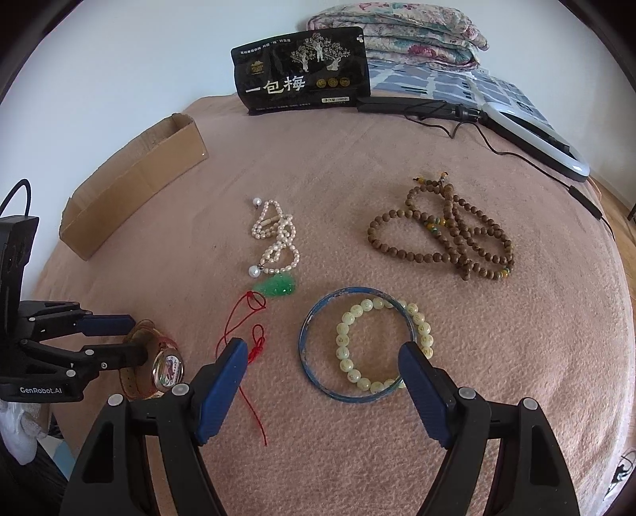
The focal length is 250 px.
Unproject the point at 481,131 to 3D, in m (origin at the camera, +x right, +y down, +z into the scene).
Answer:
(0.241, -0.216, 0.259)

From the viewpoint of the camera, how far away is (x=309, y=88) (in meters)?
0.326

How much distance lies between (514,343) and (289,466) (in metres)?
0.162

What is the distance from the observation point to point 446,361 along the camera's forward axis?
0.417 feet

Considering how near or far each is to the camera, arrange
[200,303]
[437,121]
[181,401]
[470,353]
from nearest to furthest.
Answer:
[181,401]
[470,353]
[200,303]
[437,121]

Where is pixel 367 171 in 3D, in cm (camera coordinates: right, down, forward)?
(4.8, -10.6, 23.0)

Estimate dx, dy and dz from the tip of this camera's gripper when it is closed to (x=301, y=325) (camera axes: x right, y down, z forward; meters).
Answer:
(-0.013, -0.006, 0.021)

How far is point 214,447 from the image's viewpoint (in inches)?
4.50

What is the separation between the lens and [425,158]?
9.32 inches

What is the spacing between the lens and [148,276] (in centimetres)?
19.5

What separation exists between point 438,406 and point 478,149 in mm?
329

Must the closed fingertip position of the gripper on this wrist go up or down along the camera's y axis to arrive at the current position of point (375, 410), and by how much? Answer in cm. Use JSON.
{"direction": "down", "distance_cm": 3.9}

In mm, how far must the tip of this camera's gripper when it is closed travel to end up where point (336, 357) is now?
18

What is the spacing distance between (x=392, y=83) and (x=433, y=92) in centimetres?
11.3

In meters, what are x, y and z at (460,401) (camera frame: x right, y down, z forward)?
(0.046, 0.041, 0.063)

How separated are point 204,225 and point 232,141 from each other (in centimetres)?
19.0

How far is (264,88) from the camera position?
0.332m

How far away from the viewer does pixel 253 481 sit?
10.2 cm

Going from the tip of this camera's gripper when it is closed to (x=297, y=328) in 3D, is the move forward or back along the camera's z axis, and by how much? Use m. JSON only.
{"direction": "forward", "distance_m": 0.023}

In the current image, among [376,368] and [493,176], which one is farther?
[493,176]

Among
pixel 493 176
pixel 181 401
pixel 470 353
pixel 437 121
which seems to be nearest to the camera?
pixel 181 401

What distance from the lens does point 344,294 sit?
0.524ft

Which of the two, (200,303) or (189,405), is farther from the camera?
(200,303)

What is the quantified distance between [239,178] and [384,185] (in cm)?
15.9

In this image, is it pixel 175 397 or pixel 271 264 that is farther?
pixel 271 264

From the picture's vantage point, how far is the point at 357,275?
0.166 m

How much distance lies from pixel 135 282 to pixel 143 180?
0.499 feet
